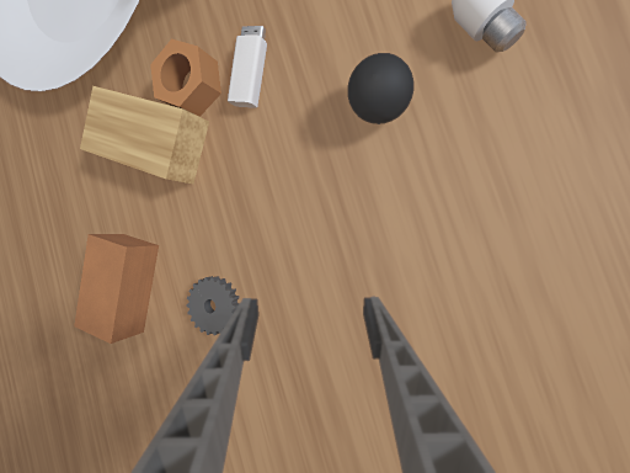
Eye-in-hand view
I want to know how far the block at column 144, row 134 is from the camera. The block at column 144, row 134 appears at a camera distance of 21.8 cm.
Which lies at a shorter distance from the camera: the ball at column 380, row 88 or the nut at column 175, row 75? Depth-wise, of the ball at column 380, row 88 and the nut at column 175, row 75, the nearer is the ball.
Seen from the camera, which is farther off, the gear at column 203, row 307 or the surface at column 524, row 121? Depth comparison of the gear at column 203, row 307 and the surface at column 524, row 121: the farther is the gear at column 203, row 307.
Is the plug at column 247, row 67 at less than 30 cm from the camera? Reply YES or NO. YES.
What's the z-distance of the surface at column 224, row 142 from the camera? The range from the camera to the surface at column 224, row 142 is 22.8 cm.
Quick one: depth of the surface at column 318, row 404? From where the picture was taken, the surface at column 318, row 404 is about 20.8 cm away.
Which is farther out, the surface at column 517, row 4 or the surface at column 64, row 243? Given the surface at column 517, row 4 and the surface at column 64, row 243, the farther one from the lens is the surface at column 64, row 243.
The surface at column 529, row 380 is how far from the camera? Along the camera's viewing axis, the surface at column 529, row 380 is 16.9 cm out.
